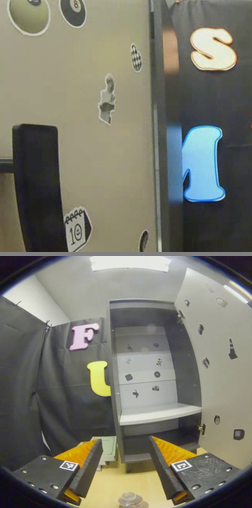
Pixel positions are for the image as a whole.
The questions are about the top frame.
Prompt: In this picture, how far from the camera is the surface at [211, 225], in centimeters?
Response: 75.2 centimeters.

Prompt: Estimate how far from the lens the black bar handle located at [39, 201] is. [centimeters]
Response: 13.0 centimeters.

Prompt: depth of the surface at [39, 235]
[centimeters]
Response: 12.4 centimeters.

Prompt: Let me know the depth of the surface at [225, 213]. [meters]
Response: 0.747 meters.

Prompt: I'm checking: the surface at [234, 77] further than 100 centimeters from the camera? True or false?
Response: False.

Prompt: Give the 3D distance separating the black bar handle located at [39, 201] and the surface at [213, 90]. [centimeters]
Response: 83.2 centimeters.

